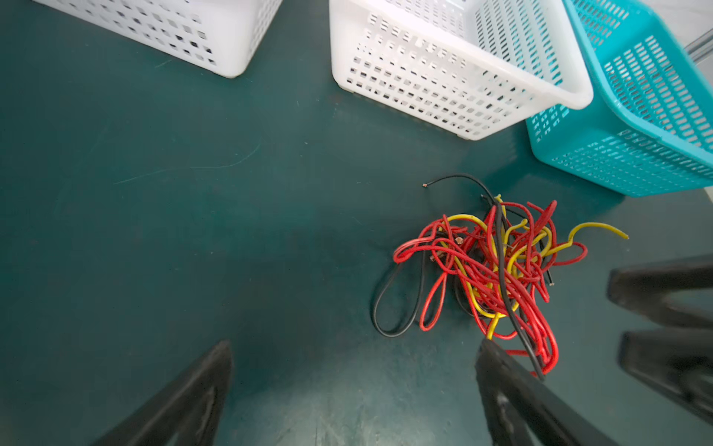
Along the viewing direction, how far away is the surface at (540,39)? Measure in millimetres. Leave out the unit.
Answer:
289
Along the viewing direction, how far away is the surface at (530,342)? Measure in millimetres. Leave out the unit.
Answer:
180
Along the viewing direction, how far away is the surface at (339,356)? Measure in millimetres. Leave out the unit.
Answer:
178
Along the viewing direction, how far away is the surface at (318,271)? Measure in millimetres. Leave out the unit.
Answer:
196
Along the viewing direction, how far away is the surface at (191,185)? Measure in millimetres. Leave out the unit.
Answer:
191
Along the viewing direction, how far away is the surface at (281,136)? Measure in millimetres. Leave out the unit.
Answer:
231
